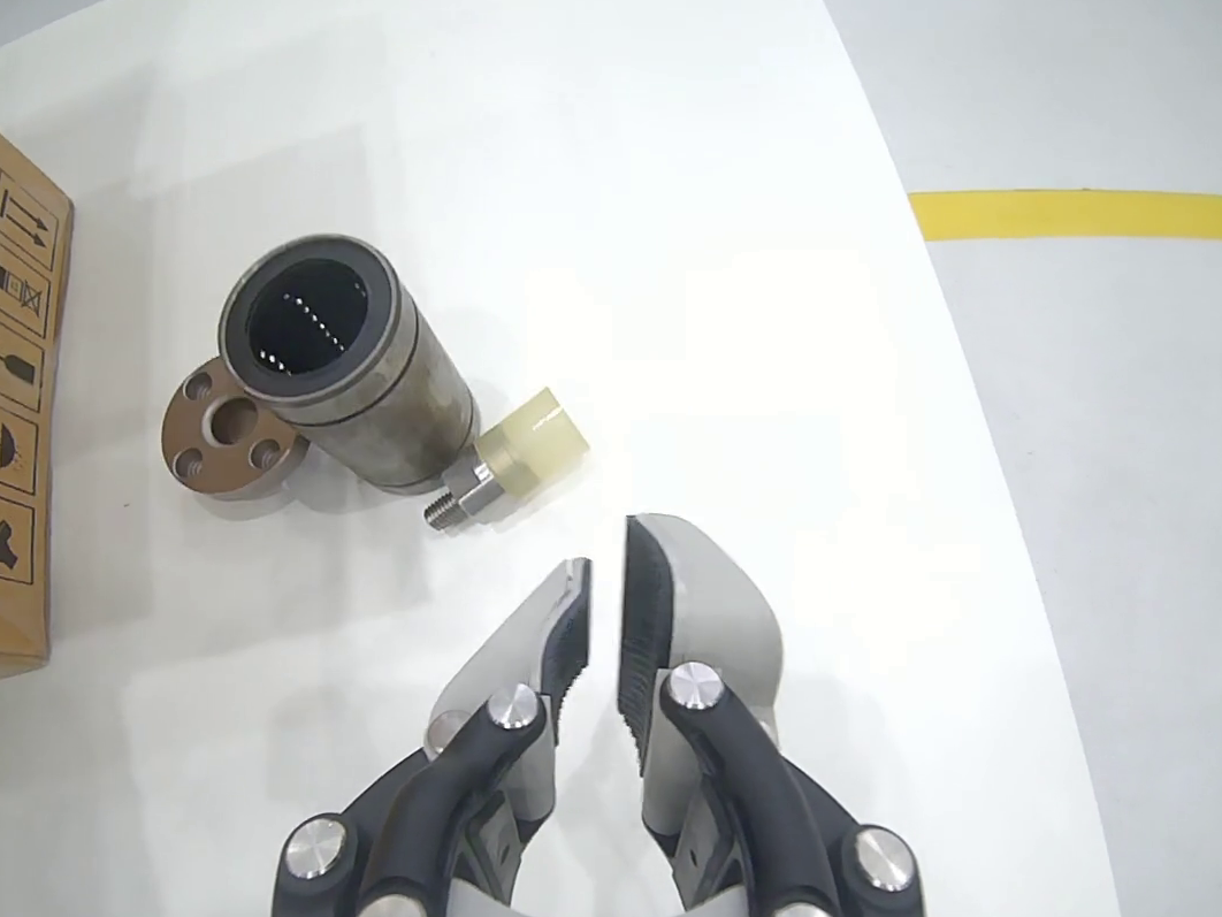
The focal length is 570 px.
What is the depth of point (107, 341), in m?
0.245
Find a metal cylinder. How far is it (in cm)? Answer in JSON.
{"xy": [346, 365], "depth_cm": 14.4}
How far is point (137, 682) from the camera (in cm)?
20.8
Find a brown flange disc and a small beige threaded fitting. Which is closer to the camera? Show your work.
Brown flange disc: pixel (226, 437), depth ≈ 20.6 cm
Small beige threaded fitting: pixel (518, 456), depth ≈ 18.5 cm
Depths: 18.5 < 20.6
Answer: small beige threaded fitting
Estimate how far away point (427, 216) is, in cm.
24.1
